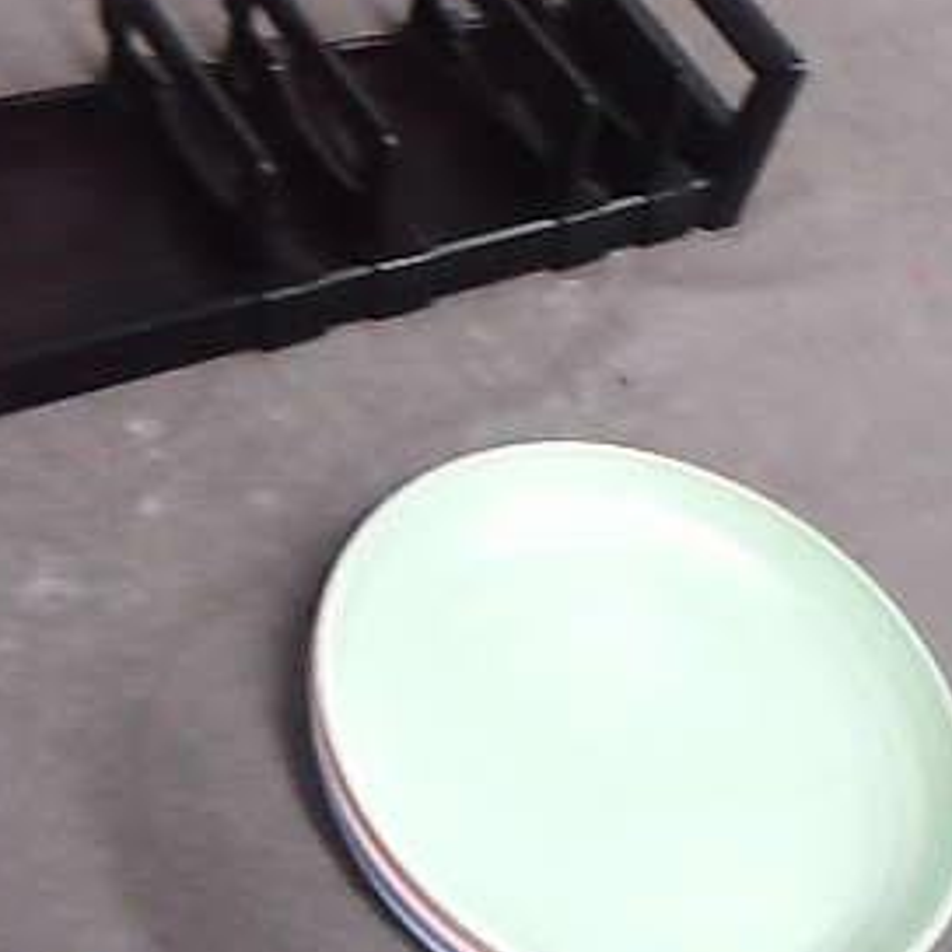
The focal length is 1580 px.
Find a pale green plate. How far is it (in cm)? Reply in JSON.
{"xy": [638, 722], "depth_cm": 49.1}
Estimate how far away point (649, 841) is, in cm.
46.8
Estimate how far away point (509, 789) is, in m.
0.462
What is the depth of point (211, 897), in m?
0.428
